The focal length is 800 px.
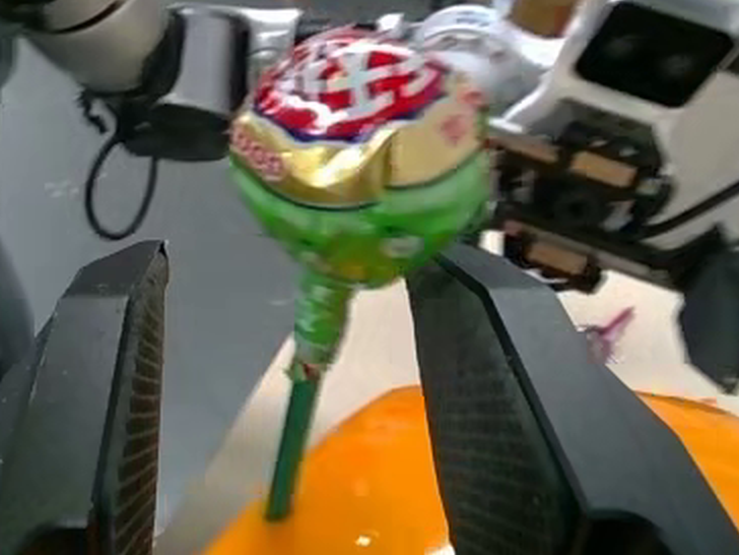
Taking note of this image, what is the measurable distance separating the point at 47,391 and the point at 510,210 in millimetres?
235

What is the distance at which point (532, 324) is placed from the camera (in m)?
0.08

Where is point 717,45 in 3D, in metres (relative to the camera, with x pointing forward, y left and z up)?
(0.244, -0.101, 0.068)

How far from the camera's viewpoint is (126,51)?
13.27 inches

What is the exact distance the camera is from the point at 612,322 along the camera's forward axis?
1.722 feet

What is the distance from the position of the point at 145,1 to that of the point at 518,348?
0.971 feet

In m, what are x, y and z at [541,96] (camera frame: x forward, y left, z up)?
(0.270, -0.056, 0.060)

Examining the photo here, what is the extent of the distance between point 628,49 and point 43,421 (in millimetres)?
227

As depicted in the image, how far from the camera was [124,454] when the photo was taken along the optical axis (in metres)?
0.07

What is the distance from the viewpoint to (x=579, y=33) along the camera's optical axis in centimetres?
25.1

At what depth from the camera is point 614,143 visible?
26.9 centimetres

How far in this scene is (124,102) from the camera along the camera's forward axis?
0.37 meters

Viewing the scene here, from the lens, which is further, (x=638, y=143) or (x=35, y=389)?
(x=638, y=143)

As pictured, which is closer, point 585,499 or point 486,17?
point 585,499

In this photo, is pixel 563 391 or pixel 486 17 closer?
pixel 563 391

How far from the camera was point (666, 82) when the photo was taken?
0.26m

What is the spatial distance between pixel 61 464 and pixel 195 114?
326 millimetres

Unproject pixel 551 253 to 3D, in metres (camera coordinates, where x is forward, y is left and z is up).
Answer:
(0.293, -0.062, 0.009)

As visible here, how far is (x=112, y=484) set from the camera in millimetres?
62

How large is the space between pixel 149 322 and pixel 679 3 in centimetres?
20.9
